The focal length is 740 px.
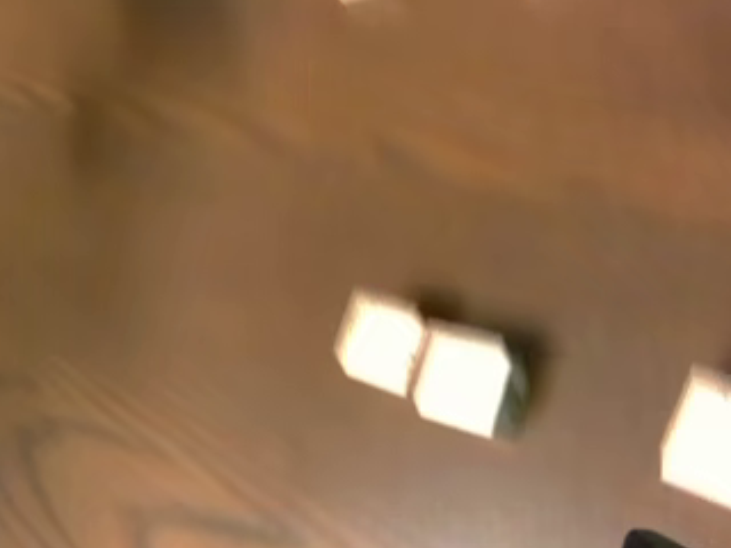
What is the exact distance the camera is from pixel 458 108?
36.1 cm

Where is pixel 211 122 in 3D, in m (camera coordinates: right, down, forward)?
(-0.092, -0.089, 0.435)

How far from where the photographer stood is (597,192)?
31.9cm

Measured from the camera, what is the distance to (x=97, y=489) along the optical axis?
39.7cm

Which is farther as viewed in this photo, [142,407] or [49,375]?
[49,375]

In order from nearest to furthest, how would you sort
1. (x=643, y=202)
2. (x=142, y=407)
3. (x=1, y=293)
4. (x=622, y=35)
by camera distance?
1. (x=643, y=202)
2. (x=622, y=35)
3. (x=142, y=407)
4. (x=1, y=293)

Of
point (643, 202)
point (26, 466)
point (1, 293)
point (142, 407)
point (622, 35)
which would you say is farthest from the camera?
point (1, 293)

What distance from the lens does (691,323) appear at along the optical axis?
11.39 inches

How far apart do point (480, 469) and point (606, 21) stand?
194 millimetres

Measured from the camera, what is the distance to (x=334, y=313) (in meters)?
0.358

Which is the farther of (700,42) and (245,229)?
(245,229)

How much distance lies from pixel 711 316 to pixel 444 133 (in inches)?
5.44

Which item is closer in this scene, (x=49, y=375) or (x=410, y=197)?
(x=410, y=197)

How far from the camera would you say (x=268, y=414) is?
1.176ft

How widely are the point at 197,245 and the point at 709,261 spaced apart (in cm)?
24.8

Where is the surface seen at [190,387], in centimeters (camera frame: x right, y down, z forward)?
(-9.4, 6.1, 38.6)

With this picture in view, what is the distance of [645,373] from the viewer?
11.43 inches

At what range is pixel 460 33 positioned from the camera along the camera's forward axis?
37.3 cm

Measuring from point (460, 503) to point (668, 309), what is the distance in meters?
0.107

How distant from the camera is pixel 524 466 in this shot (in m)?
0.299

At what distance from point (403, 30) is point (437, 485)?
22.3 centimetres

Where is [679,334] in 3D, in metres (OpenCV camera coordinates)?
(0.111, 0.023, 0.290)

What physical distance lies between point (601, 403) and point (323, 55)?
0.756ft
